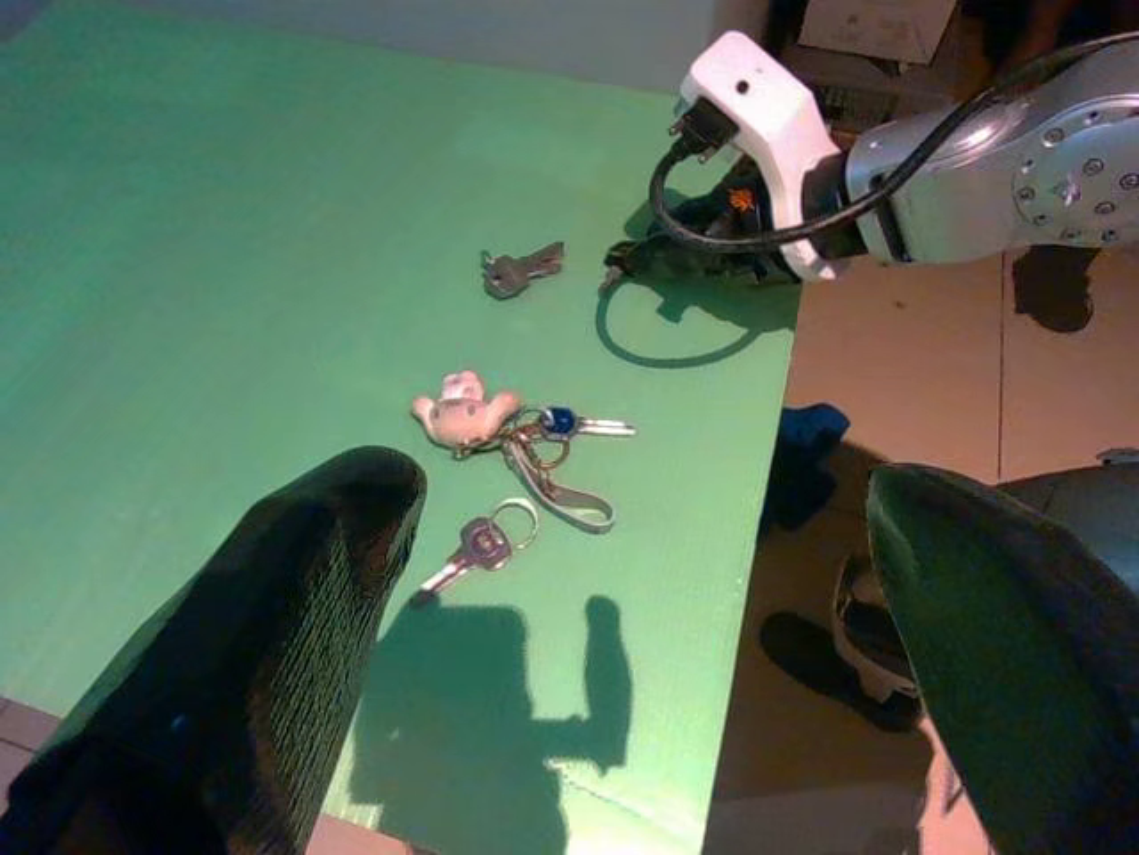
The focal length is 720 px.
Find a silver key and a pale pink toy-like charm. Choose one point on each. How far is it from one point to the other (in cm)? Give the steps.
Silver key: pixel (559, 423), depth ≈ 35.1 cm
Pale pink toy-like charm: pixel (460, 419), depth ≈ 33.6 cm
Difference in the image plane ≈ 4.6 cm
Depth difference = 35.1 - 33.6 = 1.5 cm
Distance = sqrt(difference in the image plane^2 + depth difference^2) = sqrt(4.6^2 + 1.5^2) = 4.8 cm
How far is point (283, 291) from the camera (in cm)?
39.7
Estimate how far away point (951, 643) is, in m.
0.08
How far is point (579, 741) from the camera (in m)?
0.29
